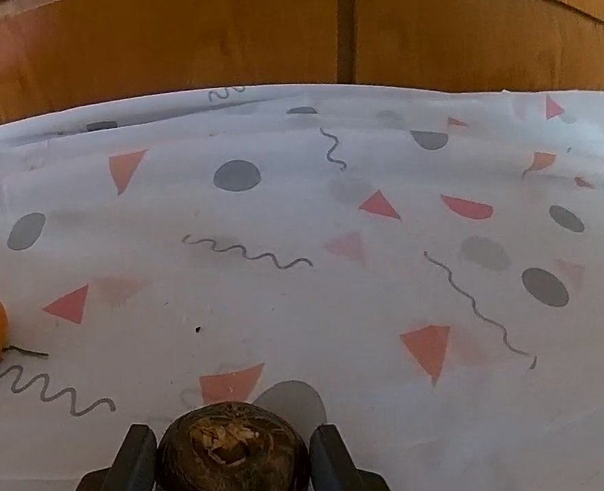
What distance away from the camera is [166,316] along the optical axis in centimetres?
17.1

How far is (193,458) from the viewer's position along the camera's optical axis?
94mm

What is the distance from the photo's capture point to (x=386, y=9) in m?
0.362

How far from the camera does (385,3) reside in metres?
0.358

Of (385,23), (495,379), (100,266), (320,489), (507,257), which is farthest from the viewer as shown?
(385,23)

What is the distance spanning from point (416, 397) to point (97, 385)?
0.118 m

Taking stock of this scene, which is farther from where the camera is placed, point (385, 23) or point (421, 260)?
point (385, 23)

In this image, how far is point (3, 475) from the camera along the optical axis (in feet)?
0.333

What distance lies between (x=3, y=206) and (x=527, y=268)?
1.060 ft

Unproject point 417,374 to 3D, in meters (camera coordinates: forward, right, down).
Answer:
(0.150, 0.044, 0.046)

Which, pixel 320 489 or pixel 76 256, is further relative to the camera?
pixel 76 256

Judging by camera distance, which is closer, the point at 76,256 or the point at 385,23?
the point at 76,256

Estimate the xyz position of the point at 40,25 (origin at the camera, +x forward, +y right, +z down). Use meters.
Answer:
(0.305, -0.227, -0.222)

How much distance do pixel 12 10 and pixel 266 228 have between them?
13.26 inches

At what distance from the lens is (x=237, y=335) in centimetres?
16.3

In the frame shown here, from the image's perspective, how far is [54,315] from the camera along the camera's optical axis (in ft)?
0.553

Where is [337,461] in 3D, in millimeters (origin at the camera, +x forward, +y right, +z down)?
(91, 10, 50)

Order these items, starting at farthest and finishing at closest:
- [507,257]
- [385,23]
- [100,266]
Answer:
[385,23] > [507,257] > [100,266]

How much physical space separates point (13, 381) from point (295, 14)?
1.200 ft

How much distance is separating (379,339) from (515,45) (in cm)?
40.8

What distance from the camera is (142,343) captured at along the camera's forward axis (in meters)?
0.157

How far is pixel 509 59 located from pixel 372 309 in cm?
38.6

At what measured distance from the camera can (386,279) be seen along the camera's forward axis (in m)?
0.196
